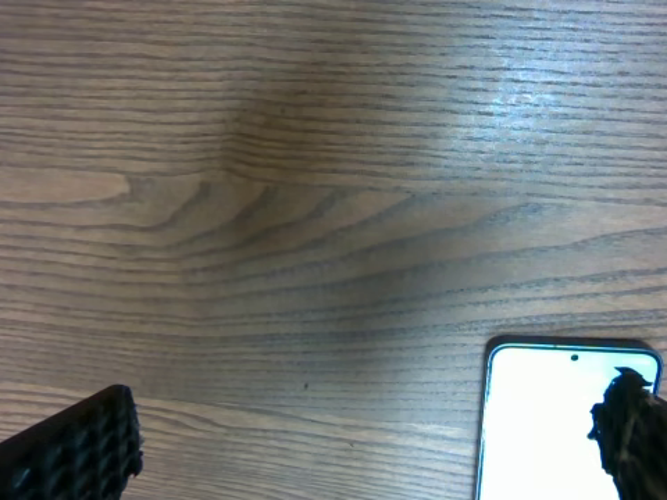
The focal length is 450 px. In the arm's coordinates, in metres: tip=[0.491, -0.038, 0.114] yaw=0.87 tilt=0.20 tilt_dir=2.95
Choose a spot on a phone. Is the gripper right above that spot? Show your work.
Phone: at (552, 374)
Going straight down, the gripper lands at: (381, 254)
Offset right in the image: about 0.082 m
Offset up in the image: about -0.055 m
Image right, in the arm's axes = (cos(yaw), sin(yaw)) = (cos(0.87), sin(0.87)) = (0.645, 0.764)
Image up, in the arm's axes = (-sin(yaw), cos(yaw)) = (-0.764, 0.645)
Move = offset right * image right + offset up * image up = 0.082 * (0.645, 0.764) + (-0.055) * (-0.764, 0.645) = (0.095, 0.027) m
Goal = tip + move = (0.491, -0.038) + (0.095, 0.027) = (0.586, -0.011) m
Distance to move = sqrt(0.095^2 + 0.027^2) = 0.099 m
Lined up (within 0.02 m)? 0.099 >= 0.02, so no
